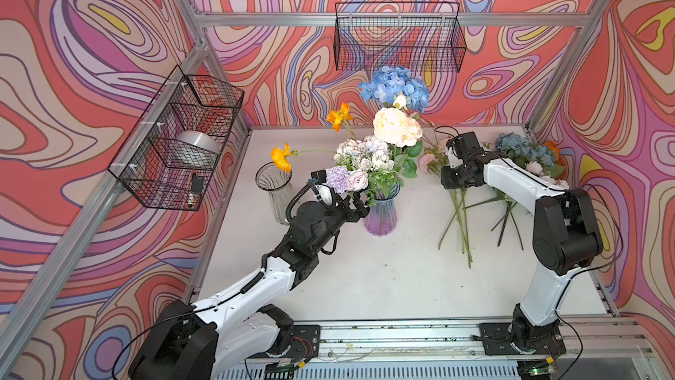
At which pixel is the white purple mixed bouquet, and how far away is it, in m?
(364, 165), 0.703 m
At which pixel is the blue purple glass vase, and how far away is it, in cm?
(380, 219), 88.2 cm
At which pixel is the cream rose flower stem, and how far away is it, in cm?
(395, 129), 63.8 cm
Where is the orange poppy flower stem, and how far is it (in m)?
(339, 117), 0.696 m
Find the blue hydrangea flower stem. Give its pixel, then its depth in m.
(387, 83), 0.688 m
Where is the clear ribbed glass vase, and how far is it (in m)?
(277, 180), 0.846 m
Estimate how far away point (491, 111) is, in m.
1.253
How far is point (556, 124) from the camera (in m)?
1.136
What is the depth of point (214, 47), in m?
0.998
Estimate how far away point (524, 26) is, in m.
0.982
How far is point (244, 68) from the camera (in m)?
1.066
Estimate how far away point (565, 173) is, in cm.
106.9
